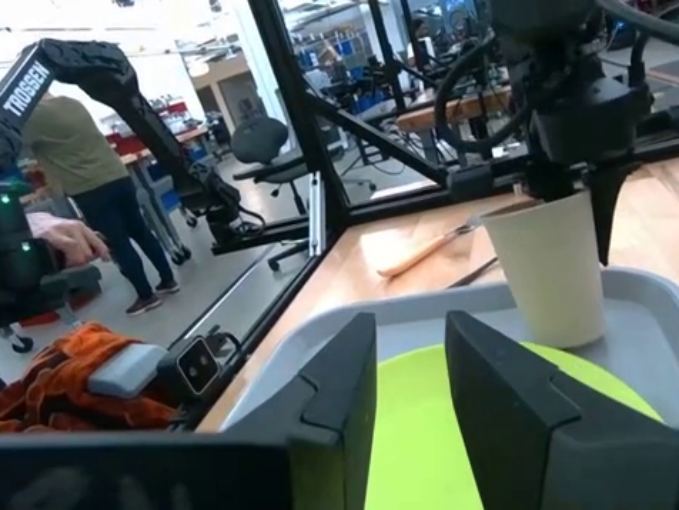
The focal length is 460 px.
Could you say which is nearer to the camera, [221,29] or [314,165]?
[314,165]

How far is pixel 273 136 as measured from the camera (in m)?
3.086

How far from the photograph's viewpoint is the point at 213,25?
499.5 centimetres

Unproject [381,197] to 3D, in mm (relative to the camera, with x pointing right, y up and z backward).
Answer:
(79, 105, -850)

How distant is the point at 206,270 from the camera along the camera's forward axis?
3.851 metres

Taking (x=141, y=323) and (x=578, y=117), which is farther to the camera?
(x=141, y=323)

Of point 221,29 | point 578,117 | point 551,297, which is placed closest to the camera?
point 578,117

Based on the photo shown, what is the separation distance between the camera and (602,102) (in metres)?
0.250

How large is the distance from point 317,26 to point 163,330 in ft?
9.489

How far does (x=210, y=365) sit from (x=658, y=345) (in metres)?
0.391

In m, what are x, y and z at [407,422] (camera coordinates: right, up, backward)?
(0.048, -0.118, -0.326)

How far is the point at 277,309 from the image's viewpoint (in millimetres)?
602

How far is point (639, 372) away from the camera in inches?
11.72

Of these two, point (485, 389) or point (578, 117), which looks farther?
point (578, 117)

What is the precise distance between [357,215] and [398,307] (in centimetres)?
38.8

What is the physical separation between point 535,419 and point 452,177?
0.286 m

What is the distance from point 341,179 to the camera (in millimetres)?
830

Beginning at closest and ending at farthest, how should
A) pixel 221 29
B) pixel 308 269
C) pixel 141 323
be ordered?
pixel 308 269, pixel 141 323, pixel 221 29

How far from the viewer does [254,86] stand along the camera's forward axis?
514.8 cm

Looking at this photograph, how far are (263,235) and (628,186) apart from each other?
24.43 inches

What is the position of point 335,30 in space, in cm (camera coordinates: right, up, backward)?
(-2.6, 199.9, -414.1)

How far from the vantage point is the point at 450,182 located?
1.096ft

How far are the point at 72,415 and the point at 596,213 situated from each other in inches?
18.77
